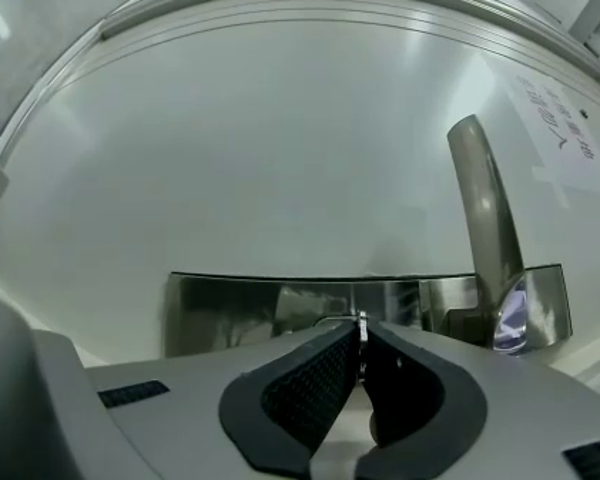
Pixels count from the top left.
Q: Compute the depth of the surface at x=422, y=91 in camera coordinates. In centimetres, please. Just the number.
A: 19.0
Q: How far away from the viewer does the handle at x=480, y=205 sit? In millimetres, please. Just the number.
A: 89
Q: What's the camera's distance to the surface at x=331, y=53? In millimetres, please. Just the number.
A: 223
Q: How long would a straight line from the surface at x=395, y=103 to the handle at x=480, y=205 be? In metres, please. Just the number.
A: 0.163
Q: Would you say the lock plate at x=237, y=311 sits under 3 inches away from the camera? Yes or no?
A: no
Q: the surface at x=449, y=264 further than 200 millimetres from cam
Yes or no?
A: no
